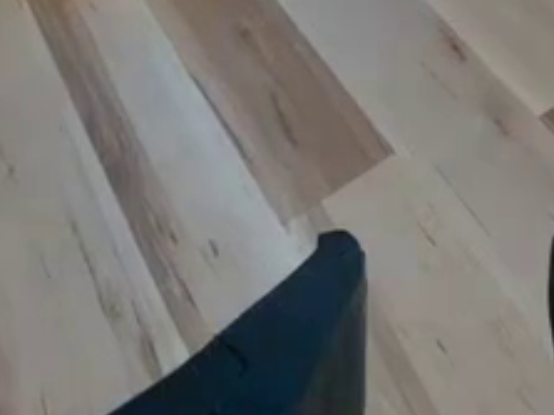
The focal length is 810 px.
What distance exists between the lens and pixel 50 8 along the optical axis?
35.9cm

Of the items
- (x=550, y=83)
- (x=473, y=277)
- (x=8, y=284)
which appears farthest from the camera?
(x=8, y=284)

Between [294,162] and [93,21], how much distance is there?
0.409ft

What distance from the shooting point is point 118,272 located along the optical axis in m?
0.279

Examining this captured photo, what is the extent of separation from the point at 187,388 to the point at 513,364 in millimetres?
170

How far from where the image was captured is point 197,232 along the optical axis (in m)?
0.276

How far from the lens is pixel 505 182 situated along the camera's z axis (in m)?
0.245

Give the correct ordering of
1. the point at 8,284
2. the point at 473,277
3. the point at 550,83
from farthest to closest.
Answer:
the point at 8,284 > the point at 550,83 > the point at 473,277

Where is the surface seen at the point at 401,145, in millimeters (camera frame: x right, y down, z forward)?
(42, -21, 265)

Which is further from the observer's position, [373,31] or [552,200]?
[373,31]

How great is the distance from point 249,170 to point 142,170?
4.1 cm

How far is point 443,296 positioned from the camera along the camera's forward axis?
235 mm

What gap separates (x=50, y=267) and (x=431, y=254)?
131 mm

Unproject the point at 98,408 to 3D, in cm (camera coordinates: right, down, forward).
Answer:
(-5.2, 5.9, 25.7)

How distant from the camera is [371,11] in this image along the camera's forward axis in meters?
0.298

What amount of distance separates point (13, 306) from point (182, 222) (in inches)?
2.44

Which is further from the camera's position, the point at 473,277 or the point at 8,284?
the point at 8,284

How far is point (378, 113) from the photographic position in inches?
10.79

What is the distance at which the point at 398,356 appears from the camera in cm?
23.1

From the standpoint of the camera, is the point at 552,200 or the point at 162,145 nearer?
the point at 552,200

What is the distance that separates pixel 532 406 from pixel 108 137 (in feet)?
0.594

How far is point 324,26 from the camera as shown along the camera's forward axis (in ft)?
0.989

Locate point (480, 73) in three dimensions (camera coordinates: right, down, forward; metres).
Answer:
(0.070, -0.046, 0.267)
